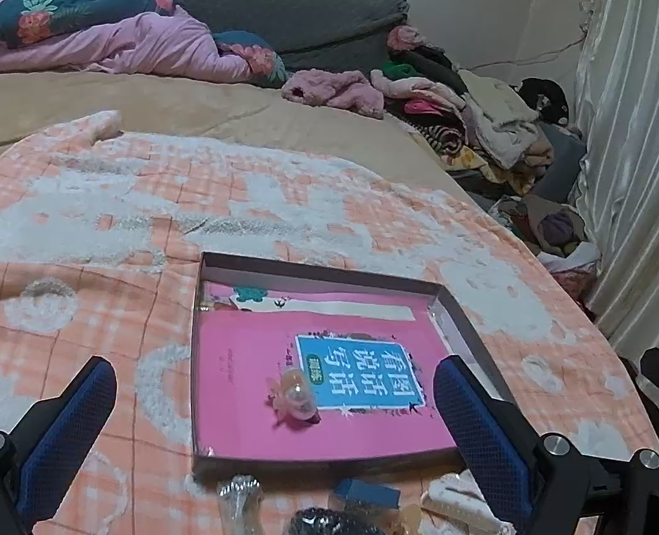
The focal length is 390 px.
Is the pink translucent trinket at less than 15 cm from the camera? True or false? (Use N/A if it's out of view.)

False

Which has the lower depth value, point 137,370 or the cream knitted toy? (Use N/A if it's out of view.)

N/A

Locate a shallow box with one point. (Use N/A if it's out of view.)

324,270

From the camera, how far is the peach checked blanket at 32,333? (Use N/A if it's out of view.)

26.5 cm

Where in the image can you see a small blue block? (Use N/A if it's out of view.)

366,495

